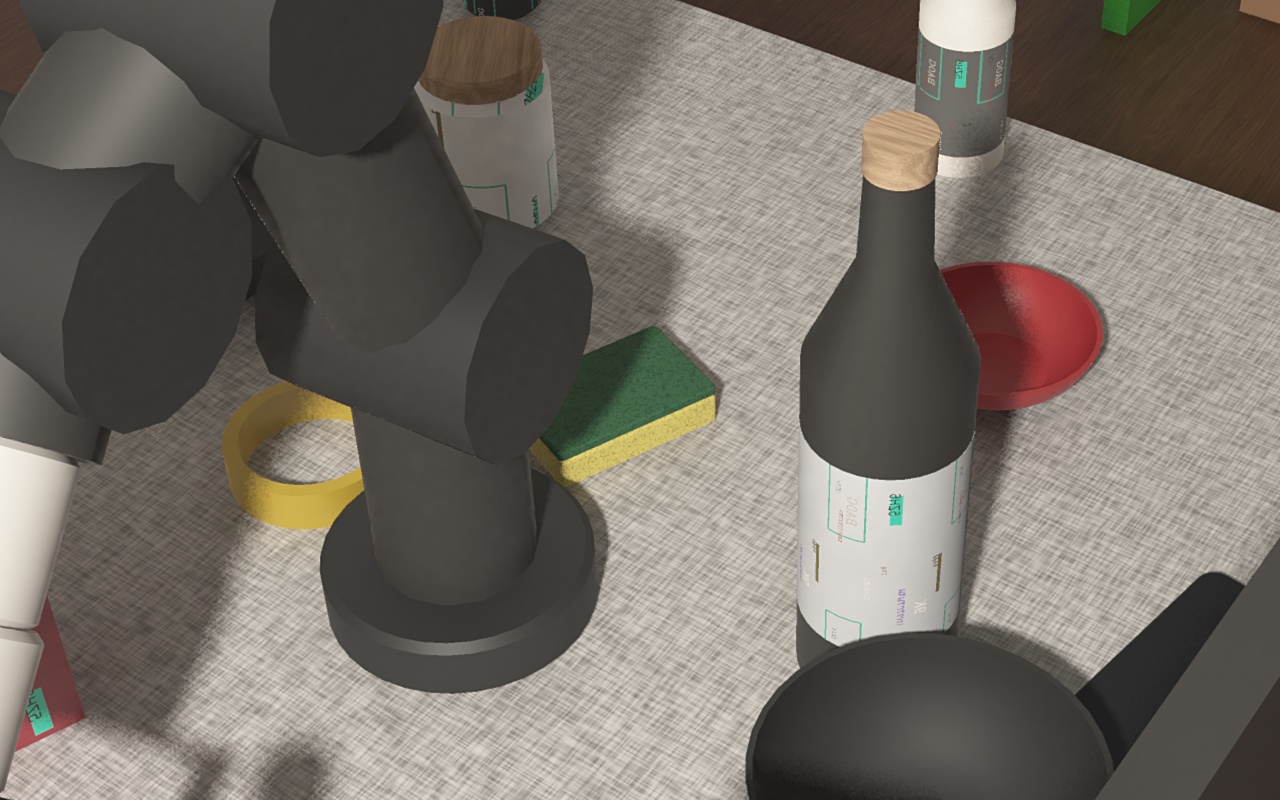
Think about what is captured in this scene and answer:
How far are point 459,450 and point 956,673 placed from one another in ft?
0.799

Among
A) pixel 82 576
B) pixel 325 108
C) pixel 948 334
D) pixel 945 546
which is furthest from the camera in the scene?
pixel 82 576

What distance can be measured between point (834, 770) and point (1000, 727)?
0.076m

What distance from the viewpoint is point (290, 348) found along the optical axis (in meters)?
0.963

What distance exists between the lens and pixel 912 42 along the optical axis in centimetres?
304.9

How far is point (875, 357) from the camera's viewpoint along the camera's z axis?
0.908m

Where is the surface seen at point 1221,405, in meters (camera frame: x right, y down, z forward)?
(0.309, 0.003, 1.186)

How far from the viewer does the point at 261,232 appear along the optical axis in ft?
4.343

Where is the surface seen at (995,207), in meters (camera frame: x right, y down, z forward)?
(0.211, -0.114, 1.322)

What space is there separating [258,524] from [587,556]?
0.186 m

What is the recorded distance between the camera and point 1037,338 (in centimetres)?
122.2

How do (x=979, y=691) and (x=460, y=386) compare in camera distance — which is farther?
(x=979, y=691)

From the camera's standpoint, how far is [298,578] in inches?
43.97

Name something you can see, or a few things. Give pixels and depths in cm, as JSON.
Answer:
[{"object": "bottle", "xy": [886, 417], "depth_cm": 91.5}, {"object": "jar", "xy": [494, 115], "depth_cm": 125.1}]

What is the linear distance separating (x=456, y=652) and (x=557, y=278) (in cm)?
19.1

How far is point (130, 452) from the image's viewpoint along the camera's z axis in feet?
3.906

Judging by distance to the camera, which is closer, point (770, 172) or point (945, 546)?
point (945, 546)

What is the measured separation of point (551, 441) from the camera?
1.147m
